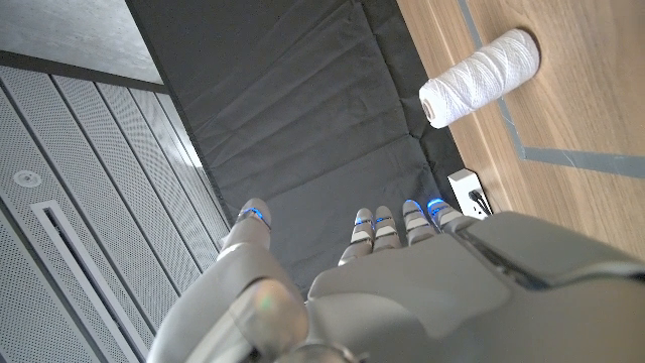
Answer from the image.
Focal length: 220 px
### What distance is the spool from the camera at?
It's about 222 millimetres away.

### What depth does the camera see the spot at pixel (98, 254) at?
Close to 1064 millimetres.

### what is distance of the spot at pixel (109, 253) to the camera
Roughly 1099 millimetres.

